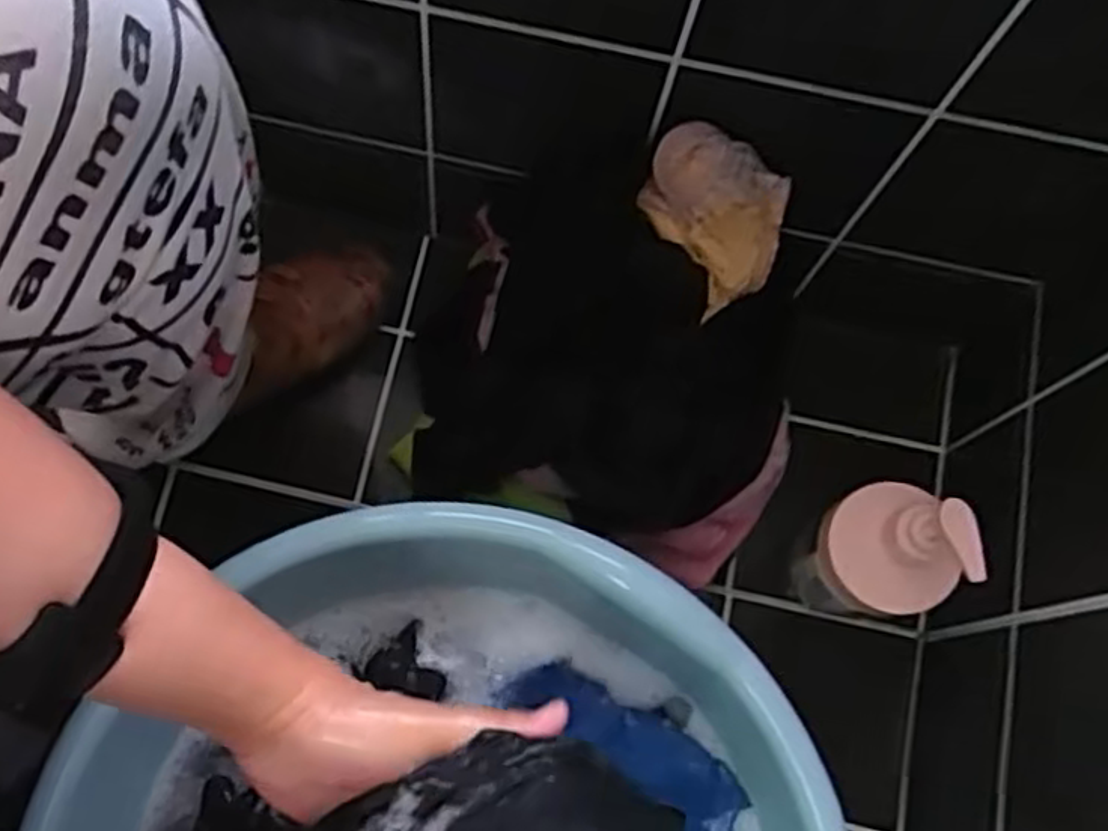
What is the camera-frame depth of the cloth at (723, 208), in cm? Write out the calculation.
Edge pixels: (668, 130), (762, 287)
True span across the line of sight ≈ 11.2 cm
Span in pixels = sqrt((762 - 668)^2 + (287 - 130)^2) = 183 px
Focal length ≈ 980 px
Depth = focal length * true span / span in pixels = 980 * 11.2 / 183 = 60.0 cm
